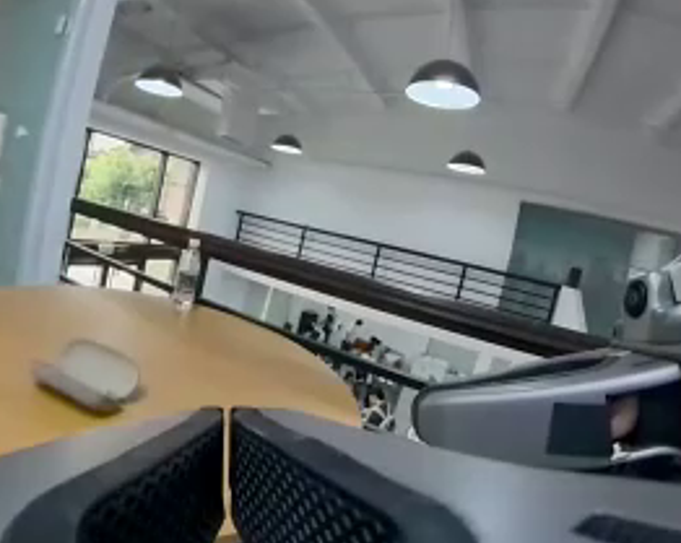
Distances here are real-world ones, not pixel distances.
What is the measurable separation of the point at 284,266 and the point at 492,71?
5080 mm

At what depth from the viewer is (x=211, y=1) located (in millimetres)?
3500

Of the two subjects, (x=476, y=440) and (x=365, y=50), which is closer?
(x=476, y=440)

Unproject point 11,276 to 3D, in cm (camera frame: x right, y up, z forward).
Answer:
(-135.7, -6.5, 128.1)

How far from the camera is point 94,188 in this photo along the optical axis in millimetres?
4690

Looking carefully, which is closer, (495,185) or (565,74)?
(565,74)

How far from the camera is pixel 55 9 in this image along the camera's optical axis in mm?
1170

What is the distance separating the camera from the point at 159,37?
4028 millimetres

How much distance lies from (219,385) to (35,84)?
152.9 cm

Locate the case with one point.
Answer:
[84,375]

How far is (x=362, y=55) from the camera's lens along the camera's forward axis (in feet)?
15.427

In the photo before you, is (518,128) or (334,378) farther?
(518,128)

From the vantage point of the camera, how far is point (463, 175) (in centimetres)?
624.6

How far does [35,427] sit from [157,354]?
373 millimetres

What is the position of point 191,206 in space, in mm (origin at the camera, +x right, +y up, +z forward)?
(-2606, 1132, 6511)

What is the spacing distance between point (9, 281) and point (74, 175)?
22.00 inches

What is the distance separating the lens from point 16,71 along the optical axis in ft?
4.148

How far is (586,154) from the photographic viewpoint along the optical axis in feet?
18.227
